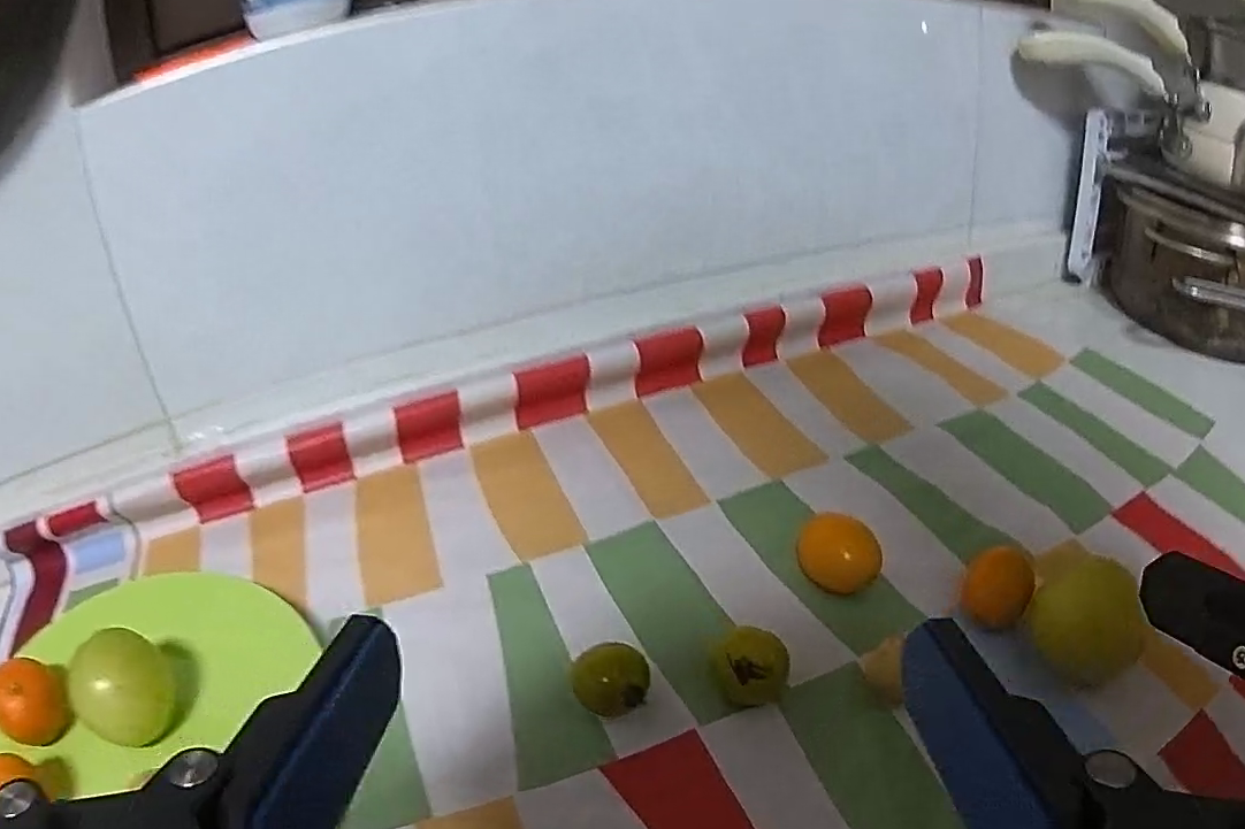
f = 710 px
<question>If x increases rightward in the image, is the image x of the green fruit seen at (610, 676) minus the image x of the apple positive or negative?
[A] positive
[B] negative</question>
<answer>A</answer>
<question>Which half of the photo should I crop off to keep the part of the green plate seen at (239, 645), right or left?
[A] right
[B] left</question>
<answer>A</answer>
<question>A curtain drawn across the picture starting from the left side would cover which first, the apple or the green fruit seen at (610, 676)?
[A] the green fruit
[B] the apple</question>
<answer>B</answer>
